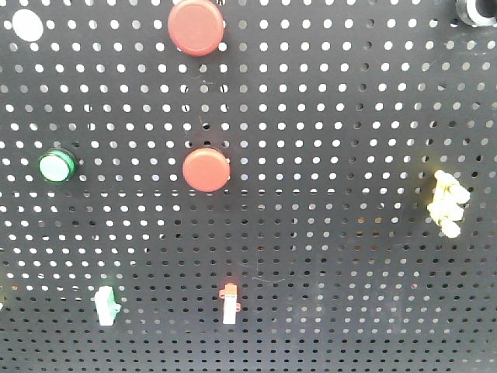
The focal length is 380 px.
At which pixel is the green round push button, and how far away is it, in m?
(57, 165), 0.322 m
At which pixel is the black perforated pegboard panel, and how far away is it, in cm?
(198, 186), 31.9 cm
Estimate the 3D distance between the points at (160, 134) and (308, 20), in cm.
14.8
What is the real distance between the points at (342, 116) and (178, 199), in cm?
16.2
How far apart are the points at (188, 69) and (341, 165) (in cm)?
15.2
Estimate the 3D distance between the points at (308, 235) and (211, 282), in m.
0.112
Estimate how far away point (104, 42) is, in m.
0.292
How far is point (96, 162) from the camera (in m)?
0.334
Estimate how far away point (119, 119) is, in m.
0.316
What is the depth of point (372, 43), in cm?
29.4
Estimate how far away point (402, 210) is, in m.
0.361
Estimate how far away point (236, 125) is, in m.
0.320
